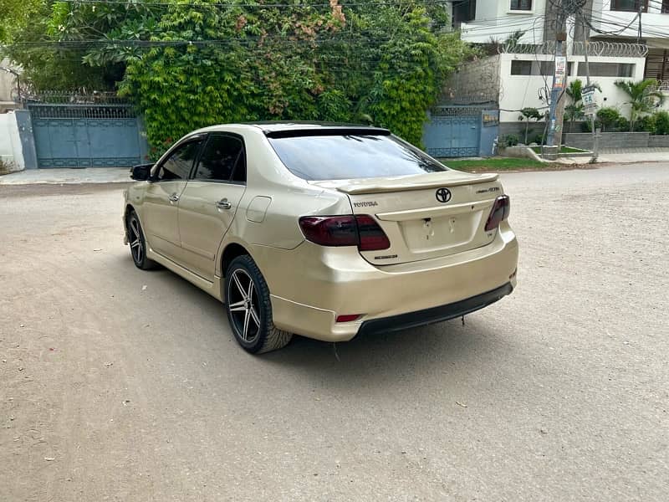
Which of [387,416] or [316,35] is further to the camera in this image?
[316,35]

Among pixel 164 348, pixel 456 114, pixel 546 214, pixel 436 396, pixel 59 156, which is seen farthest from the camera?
pixel 456 114

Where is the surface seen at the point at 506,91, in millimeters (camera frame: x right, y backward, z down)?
(7402, -23688, -6861)

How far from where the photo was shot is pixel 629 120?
85.4 ft

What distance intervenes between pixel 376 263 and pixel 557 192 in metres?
10.5

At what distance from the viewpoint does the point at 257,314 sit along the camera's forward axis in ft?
12.5

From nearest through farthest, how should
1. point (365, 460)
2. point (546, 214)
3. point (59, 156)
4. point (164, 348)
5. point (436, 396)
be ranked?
point (365, 460), point (436, 396), point (164, 348), point (546, 214), point (59, 156)

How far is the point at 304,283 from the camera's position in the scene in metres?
3.26

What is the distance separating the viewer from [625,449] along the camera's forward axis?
8.90 ft

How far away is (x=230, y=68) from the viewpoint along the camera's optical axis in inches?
706

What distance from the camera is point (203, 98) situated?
58.1 feet

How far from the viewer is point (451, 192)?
352cm

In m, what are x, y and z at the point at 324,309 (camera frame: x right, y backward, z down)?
(-0.06, -3.20, 0.34)

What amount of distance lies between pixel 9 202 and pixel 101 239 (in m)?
5.97

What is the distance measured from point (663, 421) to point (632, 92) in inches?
1046

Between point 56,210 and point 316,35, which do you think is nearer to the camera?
point 56,210

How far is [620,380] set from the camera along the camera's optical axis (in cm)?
344

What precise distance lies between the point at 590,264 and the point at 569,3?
19.9 metres

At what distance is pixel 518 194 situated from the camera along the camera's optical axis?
12234mm

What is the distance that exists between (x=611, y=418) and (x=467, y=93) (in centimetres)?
2545

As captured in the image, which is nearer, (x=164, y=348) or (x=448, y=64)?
(x=164, y=348)

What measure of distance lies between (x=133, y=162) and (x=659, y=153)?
22221 millimetres

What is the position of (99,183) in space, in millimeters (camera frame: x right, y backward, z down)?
(-7137, -16734, -2048)
